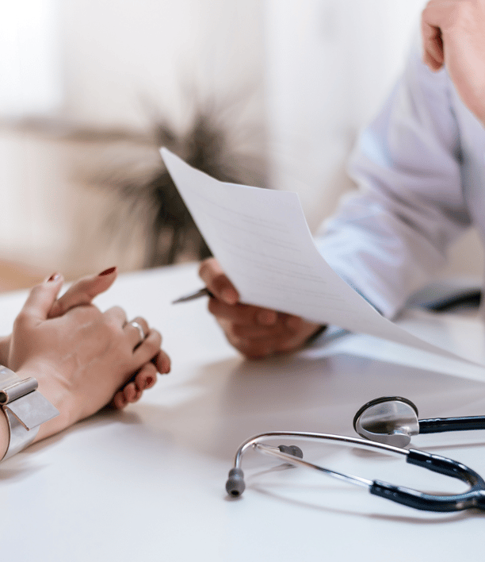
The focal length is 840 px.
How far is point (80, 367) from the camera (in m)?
0.649
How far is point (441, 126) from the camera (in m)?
0.990
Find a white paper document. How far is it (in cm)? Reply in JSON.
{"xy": [276, 255], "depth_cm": 65.0}
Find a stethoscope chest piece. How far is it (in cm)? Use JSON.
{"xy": [387, 421], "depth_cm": 60.3}
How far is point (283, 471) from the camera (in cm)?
58.1
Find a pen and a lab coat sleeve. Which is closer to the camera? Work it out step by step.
Pen: pixel (193, 295), depth ≈ 76.4 cm
Lab coat sleeve: pixel (401, 194), depth ≈ 101.6 cm
Comparison: 76.4 < 101.6
Closer: pen
